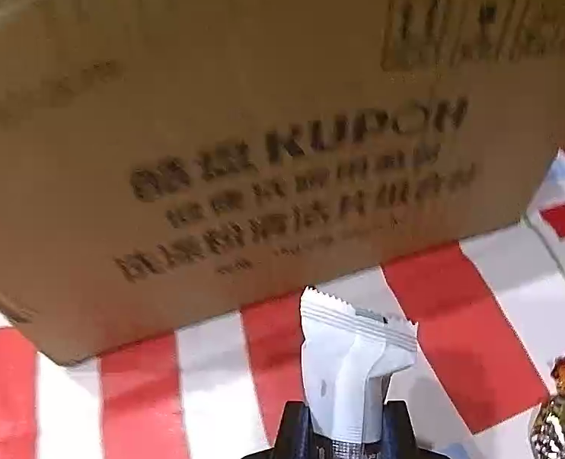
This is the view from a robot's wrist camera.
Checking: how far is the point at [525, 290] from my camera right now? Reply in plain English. The distance between the camera and the point at [525, 290] comes out to 199 millimeters.
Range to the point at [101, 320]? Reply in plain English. The camera is separated from the point at [101, 320] by 172 millimeters.
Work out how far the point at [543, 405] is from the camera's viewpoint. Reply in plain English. The camera sees the point at [543, 405] at a depth of 158 millimeters.
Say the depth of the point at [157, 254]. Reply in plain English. The range from the camera to the point at [157, 254] is 152 millimeters.
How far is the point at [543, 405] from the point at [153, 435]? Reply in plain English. The actual distance between the point at [543, 405] and the point at [153, 435] is close to 161 millimeters.
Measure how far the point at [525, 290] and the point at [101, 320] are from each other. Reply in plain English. Straight-line distance, the point at [525, 290] to the point at [101, 320]: 188 millimeters.
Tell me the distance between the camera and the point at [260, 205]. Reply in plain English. In this image, the depth of the point at [260, 205] is roughly 150 millimeters.
